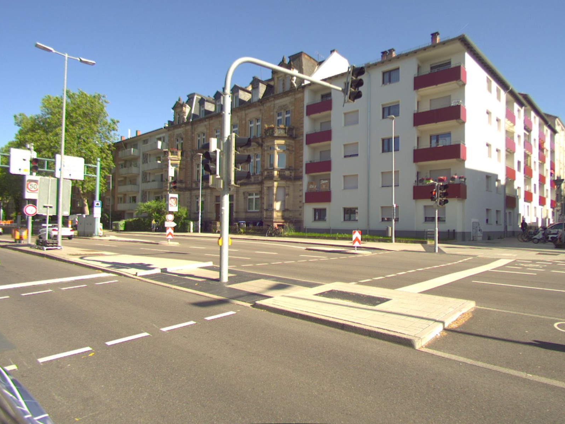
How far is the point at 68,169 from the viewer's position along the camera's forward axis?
1276 inches

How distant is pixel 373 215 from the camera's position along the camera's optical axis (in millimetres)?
28889

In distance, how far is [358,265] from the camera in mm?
11787

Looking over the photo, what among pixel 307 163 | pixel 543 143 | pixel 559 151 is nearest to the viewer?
pixel 307 163

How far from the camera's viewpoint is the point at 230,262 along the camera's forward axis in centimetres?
1281

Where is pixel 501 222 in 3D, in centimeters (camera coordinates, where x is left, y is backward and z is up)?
(-2010, -3183, -95)

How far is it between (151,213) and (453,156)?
120ft

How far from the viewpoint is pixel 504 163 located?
32.7 metres

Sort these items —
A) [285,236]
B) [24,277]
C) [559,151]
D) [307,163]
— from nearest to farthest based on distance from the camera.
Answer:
[24,277] < [285,236] < [307,163] < [559,151]

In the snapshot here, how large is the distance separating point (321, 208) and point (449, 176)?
1139cm

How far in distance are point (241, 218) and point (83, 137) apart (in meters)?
28.4

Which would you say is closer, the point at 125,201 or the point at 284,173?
the point at 284,173

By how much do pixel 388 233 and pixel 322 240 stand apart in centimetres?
601

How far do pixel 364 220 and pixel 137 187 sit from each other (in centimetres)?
3984

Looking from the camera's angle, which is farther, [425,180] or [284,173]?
[284,173]

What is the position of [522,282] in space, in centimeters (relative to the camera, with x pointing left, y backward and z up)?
(-576, -832, -166)

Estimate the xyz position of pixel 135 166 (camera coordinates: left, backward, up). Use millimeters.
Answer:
(23753, -57614, 7189)

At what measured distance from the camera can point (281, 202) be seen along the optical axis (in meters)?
34.3

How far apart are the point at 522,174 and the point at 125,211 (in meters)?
54.0

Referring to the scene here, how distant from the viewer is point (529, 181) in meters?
41.1

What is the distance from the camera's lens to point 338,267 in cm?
1128

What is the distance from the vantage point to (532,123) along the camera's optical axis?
43.3m

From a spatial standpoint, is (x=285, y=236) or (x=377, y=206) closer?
(x=377, y=206)
